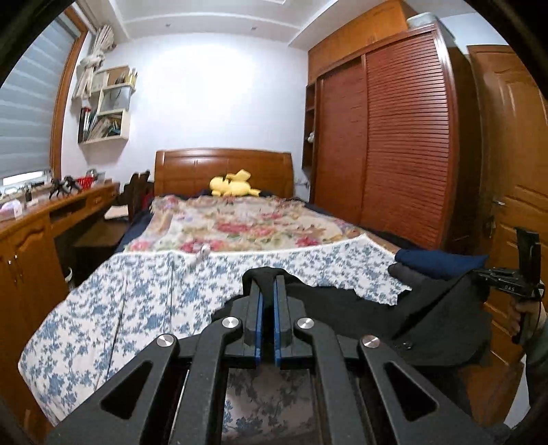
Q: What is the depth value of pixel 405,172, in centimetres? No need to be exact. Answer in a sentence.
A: From the lens, pixel 405,172 is about 97 cm away.
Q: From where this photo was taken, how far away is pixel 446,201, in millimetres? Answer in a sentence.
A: Pixel 446,201 sits 738 mm from the camera.
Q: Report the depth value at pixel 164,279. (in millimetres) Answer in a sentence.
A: From the viewpoint of this photo, pixel 164,279 is 610 mm away.
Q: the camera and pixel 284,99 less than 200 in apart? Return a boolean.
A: true
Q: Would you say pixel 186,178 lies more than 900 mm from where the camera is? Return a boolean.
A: true
